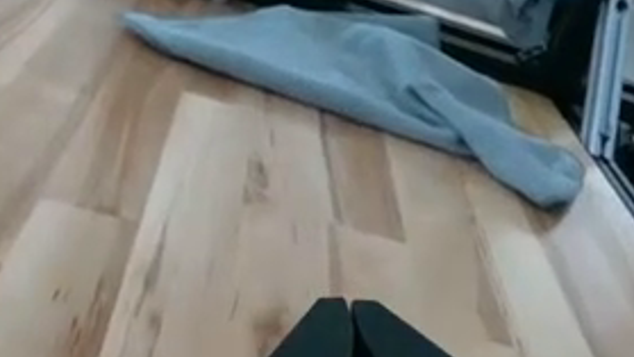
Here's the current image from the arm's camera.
Operator: Depth estimate for the towel seen at (x=355, y=80), please.
(A) 15.5 cm
(B) 51.7 cm
(C) 28.3 cm
(D) 8.5 cm
Robot: B
Operator: Tell me how far into the scene pixel (x=53, y=128) sits, measured from the camera.
(A) 55.3 cm
(B) 24.3 cm
(C) 36.6 cm
Robot: C
Operator: Say whether pixel (x=162, y=217) sits closer to the lens than pixel (x=178, y=67) does.
(A) No
(B) Yes
Robot: B
Operator: Assess if pixel (x=594, y=126) is at a larger distance from the camera than pixel (x=103, y=73).
(A) Yes
(B) No
Robot: A
Operator: Estimate the distance from the camera to pixel (x=469, y=212).
(A) 26.1 cm
(B) 15.6 cm
(C) 9.3 cm
(D) 43.7 cm
Robot: D
Operator: Depth to pixel (x=226, y=28), please.
(A) 14.6 cm
(B) 7.7 cm
(C) 52.5 cm
(D) 27.7 cm
Robot: C
